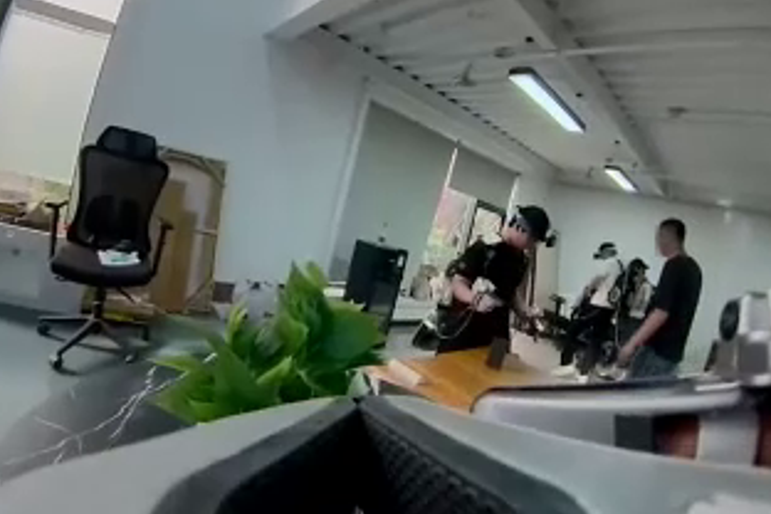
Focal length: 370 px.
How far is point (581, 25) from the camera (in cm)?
212.2
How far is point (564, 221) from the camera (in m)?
5.67
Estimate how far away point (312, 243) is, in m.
3.68
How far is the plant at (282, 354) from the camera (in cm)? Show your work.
True span ≈ 21.6 cm
Edge pixels: (190, 419), (355, 305)
Apparent span = √((355 - 190)² + (419 - 305)²) = 201 px
Depth = focal length · true span / apparent span = 370 · 21.6 / 201 = 39.8 cm
